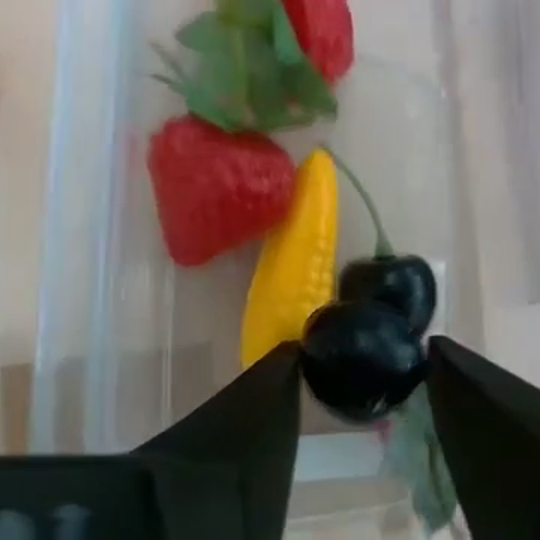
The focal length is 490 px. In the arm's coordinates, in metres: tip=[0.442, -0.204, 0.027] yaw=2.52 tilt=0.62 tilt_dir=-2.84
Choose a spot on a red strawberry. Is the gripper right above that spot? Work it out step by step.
Red strawberry: pixel (224, 173)
Spot straight below the gripper: (362, 359)
Offset right in the picture ≈ -0.031 m
Offset up in the picture ≈ 0.041 m
Picture right, in the arm's axes = (cos(yaw), sin(yaw)) = (cos(2.52), sin(2.52)) = (-0.813, 0.582)
Picture up, in the arm's axes = (-sin(yaw), cos(yaw)) = (-0.582, -0.813)
Move = offset right * picture right + offset up * picture up = -0.031 * (-0.813, 0.582) + 0.041 * (-0.582, -0.813) = (0.001, -0.051) m
Target = tip + move = (0.442, -0.204) + (0.001, -0.051) = (0.443, -0.255) m
Distance to move = sqrt(0.001^2 + (-0.051)^2) = 0.051 m
Lined up (within 0.02 m)? 0.051 >= 0.02, so no
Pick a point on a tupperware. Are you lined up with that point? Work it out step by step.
Tupperware: pixel (494, 132)
Spot straight below the gripper: (362, 359)
Offset right in the picture ≈ 0.065 m
Offset up in the picture ≈ 0.075 m
Picture right, in the arm's axes = (cos(yaw), sin(yaw)) = (cos(2.52), sin(2.52)) = (-0.813, 0.582)
Picture up, in the arm's axes = (-sin(yaw), cos(yaw)) = (-0.582, -0.813)
Move = offset right * picture right + offset up * picture up = 0.065 * (-0.813, 0.582) + 0.075 * (-0.582, -0.813) = (-0.096, -0.023) m
Target = tip + move = (0.442, -0.204) + (-0.096, -0.023) = (0.346, -0.227) m
Distance to move = sqrt((-0.096)^2 + (-0.023)^2) = 0.099 m
Lined up (within 0.02 m)? 0.099 >= 0.02, so no
